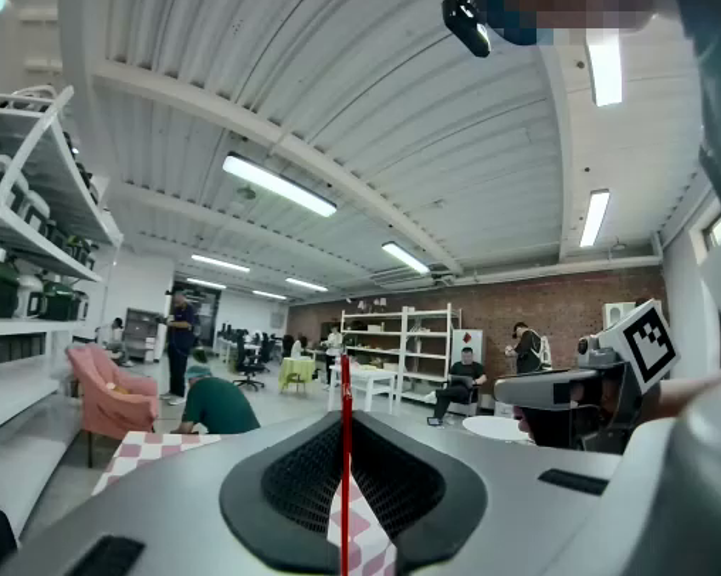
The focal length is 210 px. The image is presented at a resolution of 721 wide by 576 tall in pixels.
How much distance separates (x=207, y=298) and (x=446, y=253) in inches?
241.78

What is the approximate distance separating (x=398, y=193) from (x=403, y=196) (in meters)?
0.084

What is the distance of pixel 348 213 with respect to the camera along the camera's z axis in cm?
302.3

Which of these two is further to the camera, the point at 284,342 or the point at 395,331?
the point at 284,342

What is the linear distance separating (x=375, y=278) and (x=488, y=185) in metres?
3.488

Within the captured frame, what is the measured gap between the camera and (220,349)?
5276mm

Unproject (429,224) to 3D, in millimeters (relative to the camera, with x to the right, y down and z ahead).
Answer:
(1020, -941, 3084)

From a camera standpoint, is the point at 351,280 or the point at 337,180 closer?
the point at 337,180

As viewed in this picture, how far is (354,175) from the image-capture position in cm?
224.9

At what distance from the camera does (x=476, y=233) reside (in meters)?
3.112

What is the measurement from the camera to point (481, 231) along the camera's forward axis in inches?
119.67

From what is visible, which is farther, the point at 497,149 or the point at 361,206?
the point at 361,206

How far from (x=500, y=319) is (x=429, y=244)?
2.097 metres

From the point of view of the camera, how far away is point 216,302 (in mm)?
5361

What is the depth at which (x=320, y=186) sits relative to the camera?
2.471 metres

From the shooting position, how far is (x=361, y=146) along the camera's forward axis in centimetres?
186.2

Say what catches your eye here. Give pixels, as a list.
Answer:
- thin red star stick (345, 485)

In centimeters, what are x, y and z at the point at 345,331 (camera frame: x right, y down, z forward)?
(-39.7, 116.8, 566.2)
